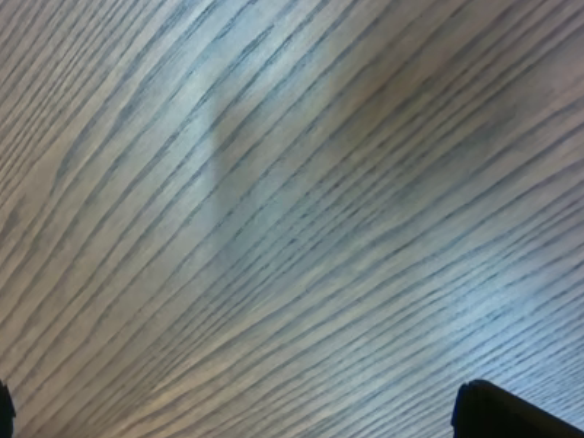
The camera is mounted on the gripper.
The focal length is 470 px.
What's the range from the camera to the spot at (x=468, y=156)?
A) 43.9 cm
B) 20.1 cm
B
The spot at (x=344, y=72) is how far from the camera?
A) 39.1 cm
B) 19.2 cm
B
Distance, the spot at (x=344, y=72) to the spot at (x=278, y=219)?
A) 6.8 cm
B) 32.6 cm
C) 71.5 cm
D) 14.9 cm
A
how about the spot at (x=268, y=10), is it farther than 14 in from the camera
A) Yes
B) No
B
